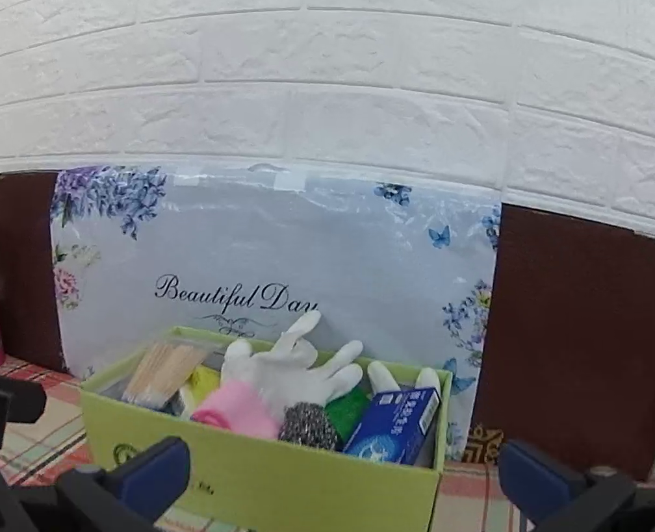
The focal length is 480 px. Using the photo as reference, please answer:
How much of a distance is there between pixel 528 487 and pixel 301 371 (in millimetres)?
311

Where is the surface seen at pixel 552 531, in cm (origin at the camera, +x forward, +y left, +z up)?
(6.3, -3.6, -4.2)

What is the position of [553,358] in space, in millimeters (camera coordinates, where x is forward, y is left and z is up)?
(394, -203, -79)

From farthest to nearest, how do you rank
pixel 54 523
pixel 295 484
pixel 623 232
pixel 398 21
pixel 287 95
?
1. pixel 287 95
2. pixel 398 21
3. pixel 623 232
4. pixel 295 484
5. pixel 54 523

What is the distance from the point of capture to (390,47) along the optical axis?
410mm

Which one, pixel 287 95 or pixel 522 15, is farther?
pixel 287 95

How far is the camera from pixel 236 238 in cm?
45.2

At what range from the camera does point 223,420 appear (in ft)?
1.07

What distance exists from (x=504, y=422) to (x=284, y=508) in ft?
0.75

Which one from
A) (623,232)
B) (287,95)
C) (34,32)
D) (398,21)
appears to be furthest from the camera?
(34,32)

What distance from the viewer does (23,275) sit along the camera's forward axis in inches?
21.41

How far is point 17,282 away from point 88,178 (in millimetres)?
193

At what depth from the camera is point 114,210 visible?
0.48 meters

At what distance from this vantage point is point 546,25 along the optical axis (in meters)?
0.37

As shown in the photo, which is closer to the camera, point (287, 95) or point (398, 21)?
point (398, 21)

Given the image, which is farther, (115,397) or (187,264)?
(187,264)

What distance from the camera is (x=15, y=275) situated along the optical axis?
21.61 inches

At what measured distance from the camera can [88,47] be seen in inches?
19.26

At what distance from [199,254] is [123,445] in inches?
7.91

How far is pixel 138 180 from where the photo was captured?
473 mm

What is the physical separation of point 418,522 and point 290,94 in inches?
14.95

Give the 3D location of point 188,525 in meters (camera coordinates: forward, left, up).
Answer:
(0.313, 0.107, -0.192)

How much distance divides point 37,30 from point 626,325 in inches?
30.07
